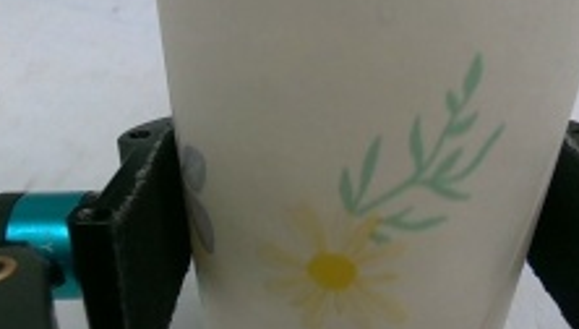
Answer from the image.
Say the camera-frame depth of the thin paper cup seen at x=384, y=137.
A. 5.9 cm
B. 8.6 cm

A.

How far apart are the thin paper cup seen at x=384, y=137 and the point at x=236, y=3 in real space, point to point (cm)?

2.0 cm

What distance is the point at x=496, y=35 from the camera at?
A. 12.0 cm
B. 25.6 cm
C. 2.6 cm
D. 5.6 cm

D.

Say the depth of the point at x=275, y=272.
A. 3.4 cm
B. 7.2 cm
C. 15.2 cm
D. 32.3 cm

B.

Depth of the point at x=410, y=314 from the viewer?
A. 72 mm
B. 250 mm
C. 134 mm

A.

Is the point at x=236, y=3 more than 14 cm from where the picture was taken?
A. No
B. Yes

A.

